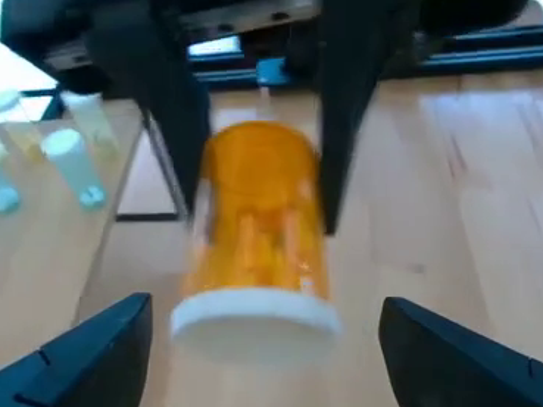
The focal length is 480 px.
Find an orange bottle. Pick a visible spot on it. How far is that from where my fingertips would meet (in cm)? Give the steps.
Where the fingertips would meet: pixel (268, 320), depth ≈ 11.0 cm
Orange bottle: pixel (255, 315), depth ≈ 11.7 cm
Forward = object depth - fingertip depth = 11.7 - 11.0 = 0.7 cm
Right of the fingertips ≈ -0.3 cm
Down from the fingertips ≈ 0.0 cm
Straight-line distance = sqrt(forward^2 + right^2 + down^2) = sqrt(0.7^2 + (-0.3)^2 + 0.0^2) = 0.8 cm
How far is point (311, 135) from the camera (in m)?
0.610
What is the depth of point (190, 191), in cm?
16.9
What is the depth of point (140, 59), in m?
0.165
